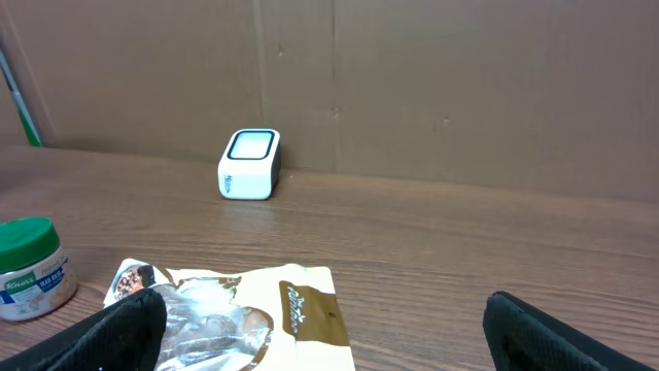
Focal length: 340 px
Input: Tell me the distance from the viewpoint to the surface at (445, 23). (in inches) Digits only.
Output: 19.9
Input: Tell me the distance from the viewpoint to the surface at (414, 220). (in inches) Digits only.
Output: 19.4
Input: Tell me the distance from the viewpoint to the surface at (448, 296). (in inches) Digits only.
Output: 13.8
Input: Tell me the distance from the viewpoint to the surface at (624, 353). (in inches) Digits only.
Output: 11.3
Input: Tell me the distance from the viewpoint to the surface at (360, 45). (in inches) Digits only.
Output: 21.8
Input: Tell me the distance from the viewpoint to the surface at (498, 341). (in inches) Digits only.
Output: 3.4
